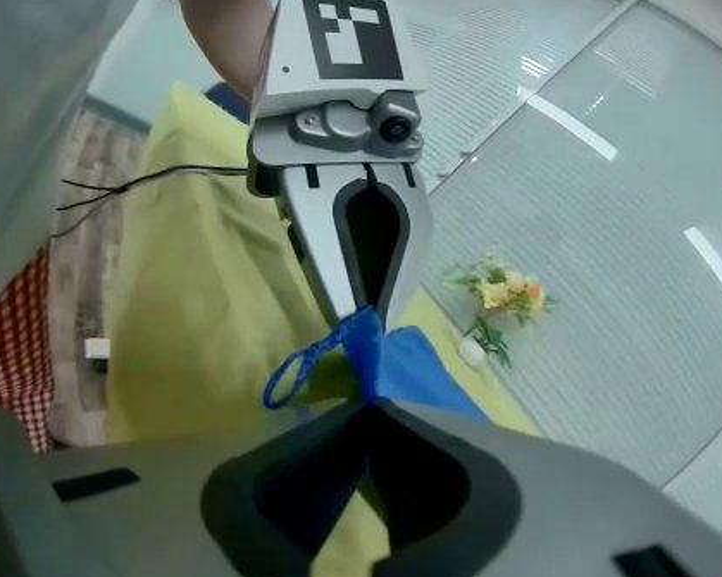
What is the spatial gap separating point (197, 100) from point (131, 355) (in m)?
0.477

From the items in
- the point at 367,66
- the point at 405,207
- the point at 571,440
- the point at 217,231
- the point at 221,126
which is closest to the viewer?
the point at 367,66

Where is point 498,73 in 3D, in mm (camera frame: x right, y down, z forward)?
(466, -720, 649)

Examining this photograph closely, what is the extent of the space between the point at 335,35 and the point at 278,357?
17.5 cm

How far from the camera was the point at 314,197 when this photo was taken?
0.131m

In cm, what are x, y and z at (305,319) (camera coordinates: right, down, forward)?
(-4.2, 2.4, 19.5)

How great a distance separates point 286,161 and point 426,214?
9.0cm

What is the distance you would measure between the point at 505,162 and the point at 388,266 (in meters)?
0.716

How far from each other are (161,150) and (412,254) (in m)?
0.332

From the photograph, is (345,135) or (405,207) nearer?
(345,135)

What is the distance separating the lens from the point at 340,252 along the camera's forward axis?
135mm

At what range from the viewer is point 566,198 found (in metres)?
0.555

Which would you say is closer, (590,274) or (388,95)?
(388,95)

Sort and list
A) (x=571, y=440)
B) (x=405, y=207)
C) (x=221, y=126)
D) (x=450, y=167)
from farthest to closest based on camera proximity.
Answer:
(x=450, y=167) → (x=571, y=440) → (x=221, y=126) → (x=405, y=207)

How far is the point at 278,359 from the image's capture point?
0.484 feet

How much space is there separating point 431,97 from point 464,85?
0.122 metres

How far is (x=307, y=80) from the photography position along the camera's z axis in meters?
0.095

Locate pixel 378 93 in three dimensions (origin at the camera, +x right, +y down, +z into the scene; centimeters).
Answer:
(0.9, -10.0, 11.3)

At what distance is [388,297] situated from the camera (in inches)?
5.66

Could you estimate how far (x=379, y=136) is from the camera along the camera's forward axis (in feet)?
0.430

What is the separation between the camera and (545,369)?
1.808 feet

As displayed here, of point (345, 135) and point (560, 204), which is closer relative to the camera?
point (345, 135)

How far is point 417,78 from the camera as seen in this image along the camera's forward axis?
0.118 m
